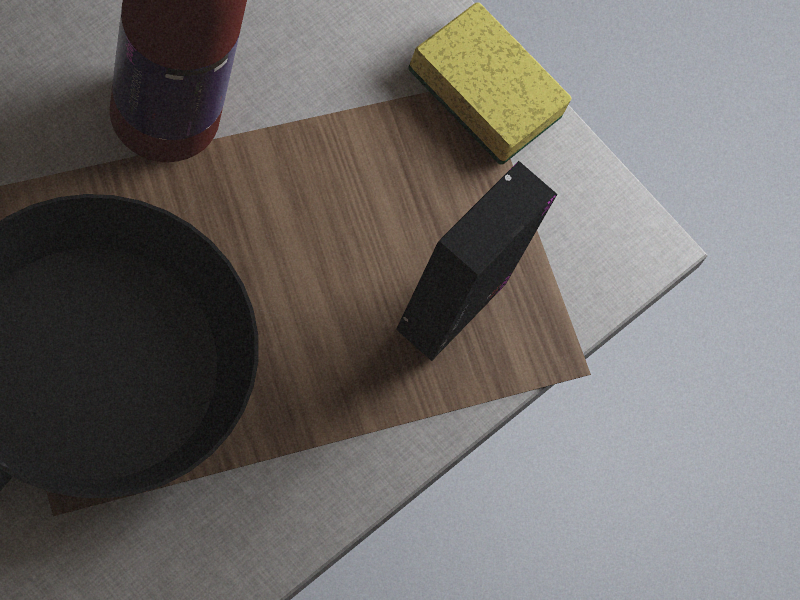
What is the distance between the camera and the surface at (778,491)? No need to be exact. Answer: 2.4 meters
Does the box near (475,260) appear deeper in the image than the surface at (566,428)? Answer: No
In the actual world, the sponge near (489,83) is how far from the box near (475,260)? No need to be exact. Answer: 0.3 meters
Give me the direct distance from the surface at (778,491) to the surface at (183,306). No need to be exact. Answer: 1.0 meters
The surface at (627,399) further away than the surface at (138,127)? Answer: Yes
